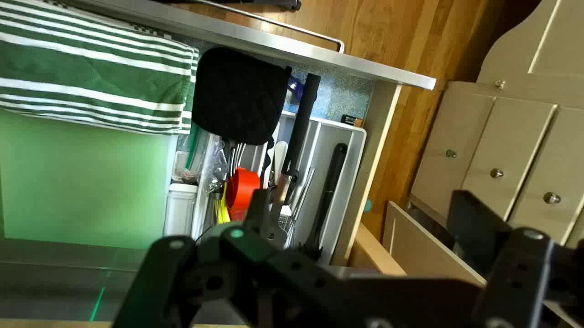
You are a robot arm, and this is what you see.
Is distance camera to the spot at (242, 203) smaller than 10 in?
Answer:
Nope.
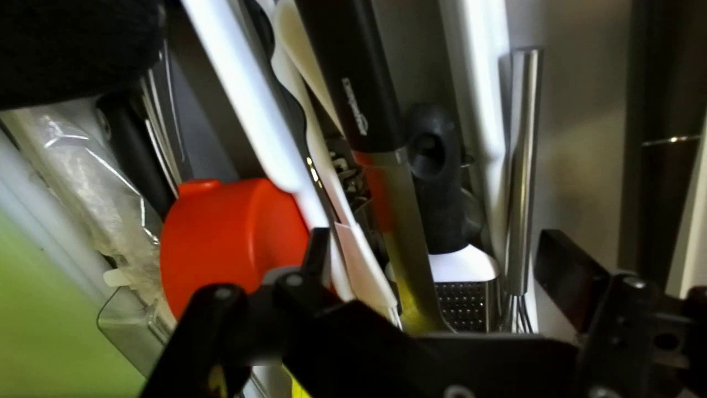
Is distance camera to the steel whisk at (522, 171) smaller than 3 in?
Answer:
Nope.
